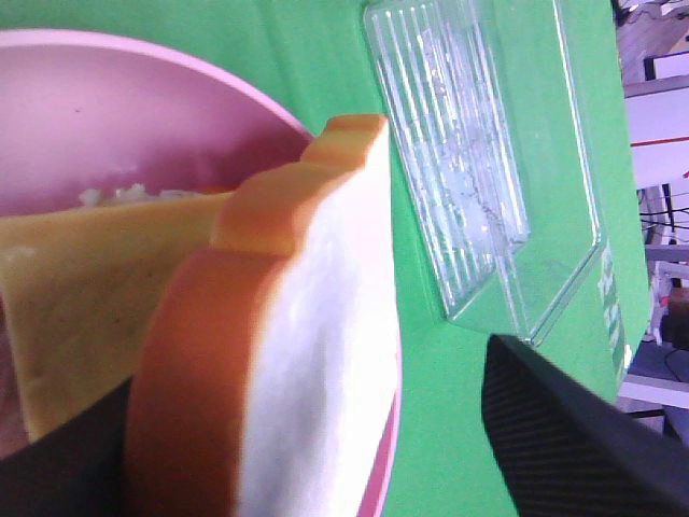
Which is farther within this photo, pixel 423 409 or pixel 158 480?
pixel 423 409

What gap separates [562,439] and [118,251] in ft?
0.343

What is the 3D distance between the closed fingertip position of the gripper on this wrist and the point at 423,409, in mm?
183

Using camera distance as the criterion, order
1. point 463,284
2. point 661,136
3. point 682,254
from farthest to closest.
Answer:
point 682,254
point 661,136
point 463,284

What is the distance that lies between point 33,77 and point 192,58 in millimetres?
40

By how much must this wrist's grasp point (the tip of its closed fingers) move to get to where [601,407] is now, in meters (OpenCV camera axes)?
(0.042, -0.004, -0.034)

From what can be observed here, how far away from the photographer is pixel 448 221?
0.271m

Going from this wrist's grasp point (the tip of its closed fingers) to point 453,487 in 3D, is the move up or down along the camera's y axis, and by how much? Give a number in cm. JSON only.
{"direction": "down", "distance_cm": 11.4}

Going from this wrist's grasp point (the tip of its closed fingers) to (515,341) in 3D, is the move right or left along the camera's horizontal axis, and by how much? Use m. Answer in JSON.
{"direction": "right", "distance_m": 0.037}

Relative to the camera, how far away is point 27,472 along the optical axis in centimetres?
6.9

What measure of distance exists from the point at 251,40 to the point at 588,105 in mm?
377

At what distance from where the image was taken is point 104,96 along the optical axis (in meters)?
0.149

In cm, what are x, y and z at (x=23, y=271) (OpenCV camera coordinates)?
(-7.0, 0.8, 11.8)

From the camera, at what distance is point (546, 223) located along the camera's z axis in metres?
0.375

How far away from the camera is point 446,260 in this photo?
0.290 m

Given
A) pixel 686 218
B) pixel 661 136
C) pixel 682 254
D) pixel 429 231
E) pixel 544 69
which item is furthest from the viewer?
pixel 686 218

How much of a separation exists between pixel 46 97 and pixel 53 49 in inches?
0.63

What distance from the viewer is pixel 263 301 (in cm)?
7.1

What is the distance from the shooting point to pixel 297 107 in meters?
0.220

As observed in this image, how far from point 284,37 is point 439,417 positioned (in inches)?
8.44

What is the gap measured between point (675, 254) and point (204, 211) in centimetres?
225.0

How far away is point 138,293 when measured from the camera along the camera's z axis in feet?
0.440

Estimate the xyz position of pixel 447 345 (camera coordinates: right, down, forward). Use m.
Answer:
(0.060, 0.063, 0.304)

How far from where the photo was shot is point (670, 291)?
302.6 centimetres

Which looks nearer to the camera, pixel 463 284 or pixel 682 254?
pixel 463 284

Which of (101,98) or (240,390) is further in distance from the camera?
(101,98)

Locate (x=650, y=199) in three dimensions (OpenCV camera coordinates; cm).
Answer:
(186.6, -21.3, 324.6)
